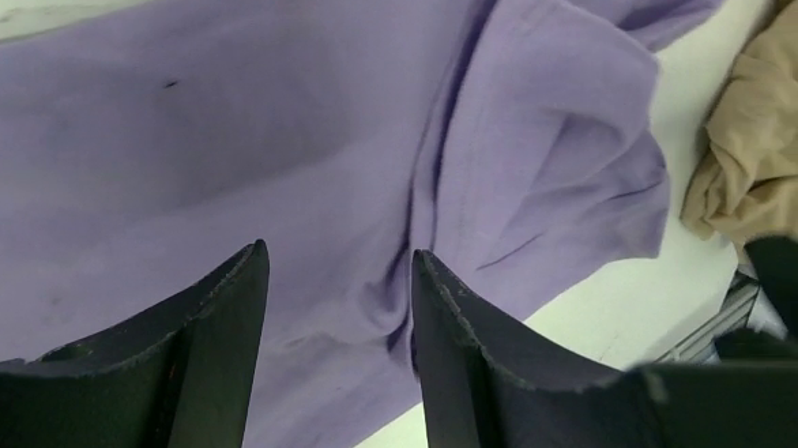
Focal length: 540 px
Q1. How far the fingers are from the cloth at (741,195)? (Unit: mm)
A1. Approximately 350 mm.

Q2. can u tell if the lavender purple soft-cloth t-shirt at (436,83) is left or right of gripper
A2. Right!

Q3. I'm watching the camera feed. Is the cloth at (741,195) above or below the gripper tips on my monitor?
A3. The cloth at (741,195) appears above the gripper tips in the 2D image.

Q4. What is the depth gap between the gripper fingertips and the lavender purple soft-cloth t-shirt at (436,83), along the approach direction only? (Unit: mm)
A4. Estimated 92 mm.

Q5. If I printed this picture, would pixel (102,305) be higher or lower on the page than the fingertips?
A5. Pixel (102,305) is lower in the picture.

